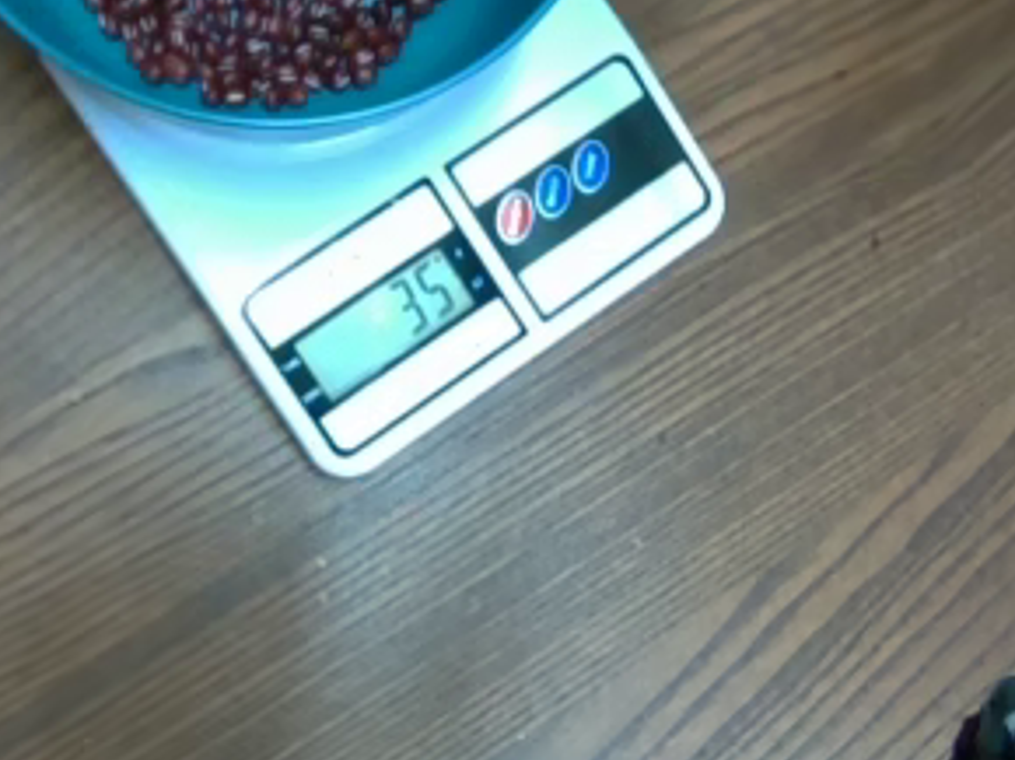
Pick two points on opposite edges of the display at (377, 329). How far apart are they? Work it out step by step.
Real span ≈ 5.0 cm
Endpoints: (314, 373), (455, 276)
Span in the image = √((455 − 314)² + (373 − 276)²) = 171 px
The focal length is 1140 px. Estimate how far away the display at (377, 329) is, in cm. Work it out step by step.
Distance = focal length × real span ÷ span in the image = 1140 × 5.0 ÷ 171 = 33.3 cm
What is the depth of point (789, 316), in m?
0.369
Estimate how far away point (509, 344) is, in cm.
34.0
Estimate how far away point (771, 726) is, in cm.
35.3
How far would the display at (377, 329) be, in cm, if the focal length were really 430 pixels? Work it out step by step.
Distance = focal length × real span ÷ span in the image = 430 × 5.0 ÷ 171 = 12.6 cm
